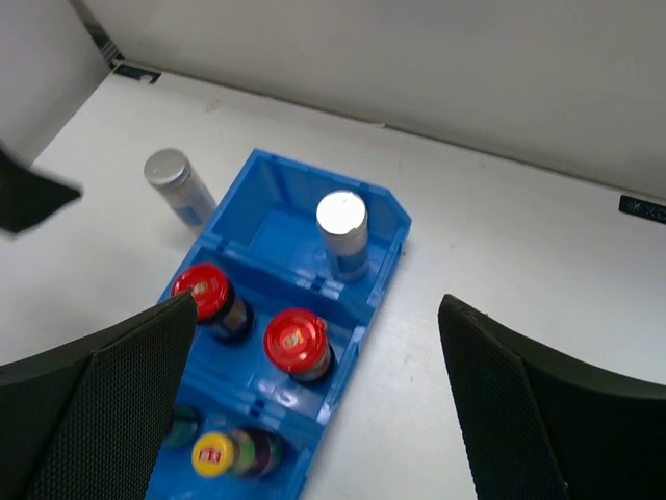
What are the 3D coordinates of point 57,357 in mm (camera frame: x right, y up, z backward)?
(-59, -22, -87)

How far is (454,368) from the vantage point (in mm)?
130

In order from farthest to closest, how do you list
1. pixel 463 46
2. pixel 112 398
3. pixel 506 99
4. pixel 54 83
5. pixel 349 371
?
pixel 54 83 → pixel 506 99 → pixel 463 46 → pixel 349 371 → pixel 112 398

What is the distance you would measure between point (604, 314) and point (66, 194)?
25.92 inches

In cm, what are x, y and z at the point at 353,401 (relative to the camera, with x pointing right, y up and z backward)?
(2.6, -18.7, -52.4)

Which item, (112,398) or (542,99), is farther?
(542,99)

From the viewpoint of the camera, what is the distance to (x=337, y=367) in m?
0.534

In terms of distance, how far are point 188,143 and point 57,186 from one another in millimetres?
376

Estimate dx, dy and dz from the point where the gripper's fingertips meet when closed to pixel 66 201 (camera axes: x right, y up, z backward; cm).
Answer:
(-26.2, 7.1, -25.5)

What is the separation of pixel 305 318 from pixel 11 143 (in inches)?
28.50

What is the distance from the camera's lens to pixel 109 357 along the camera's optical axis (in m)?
0.093

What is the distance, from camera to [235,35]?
692 millimetres

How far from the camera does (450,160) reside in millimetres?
669

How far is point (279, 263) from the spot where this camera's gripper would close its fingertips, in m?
0.351

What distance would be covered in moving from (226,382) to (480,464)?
0.376 metres

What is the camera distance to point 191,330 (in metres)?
0.147

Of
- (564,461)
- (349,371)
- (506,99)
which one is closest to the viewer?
(564,461)

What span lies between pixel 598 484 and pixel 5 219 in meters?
0.438

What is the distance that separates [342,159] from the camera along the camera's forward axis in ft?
2.265

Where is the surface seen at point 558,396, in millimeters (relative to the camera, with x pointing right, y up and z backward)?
(39, -24, -70)

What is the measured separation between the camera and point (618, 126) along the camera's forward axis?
0.548 m

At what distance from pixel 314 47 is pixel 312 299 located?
1.344ft

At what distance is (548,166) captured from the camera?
2.147 ft

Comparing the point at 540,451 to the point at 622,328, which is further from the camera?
the point at 622,328

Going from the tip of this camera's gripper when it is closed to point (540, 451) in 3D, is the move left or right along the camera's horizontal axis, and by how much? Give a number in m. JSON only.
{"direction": "right", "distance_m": 0.045}

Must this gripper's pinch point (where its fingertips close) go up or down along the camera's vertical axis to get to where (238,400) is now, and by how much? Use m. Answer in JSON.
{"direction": "down", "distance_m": 0.136}

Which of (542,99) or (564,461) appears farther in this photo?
(542,99)
